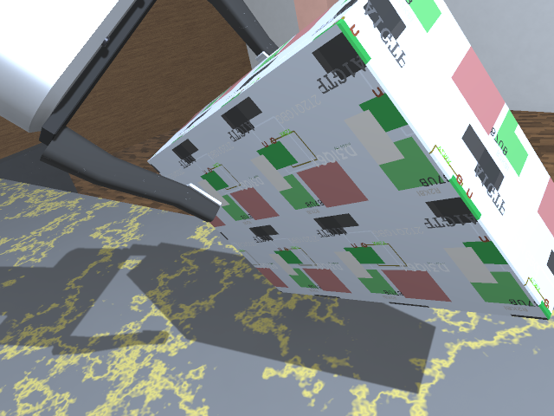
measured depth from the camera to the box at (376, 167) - 18.1 centimeters
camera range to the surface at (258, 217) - 28.7 centimeters
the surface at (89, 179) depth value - 19.7 centimeters
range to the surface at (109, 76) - 352.7 centimeters
